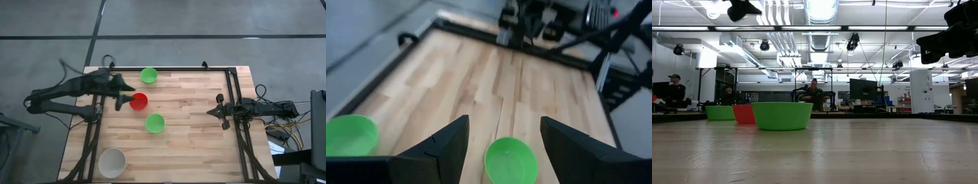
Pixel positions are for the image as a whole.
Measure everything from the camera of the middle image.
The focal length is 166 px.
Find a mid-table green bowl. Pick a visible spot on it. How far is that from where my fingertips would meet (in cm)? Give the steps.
Where the fingertips would meet: pixel (506, 122), depth ≈ 11.0 cm
Mid-table green bowl: pixel (511, 161), depth ≈ 42.3 cm
Ahead = object depth - fingertip depth = 42.3 - 11.0 = 31.3 cm
Right of the fingertips ≈ 4.4 cm
Down from the fingertips ≈ 15.4 cm
Distance = √(ahead² + right² + down²) = √(31.3² + 4.4² + 15.4²) = 35.2 cm
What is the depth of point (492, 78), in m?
0.650
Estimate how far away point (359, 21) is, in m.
2.347
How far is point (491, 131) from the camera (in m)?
0.496
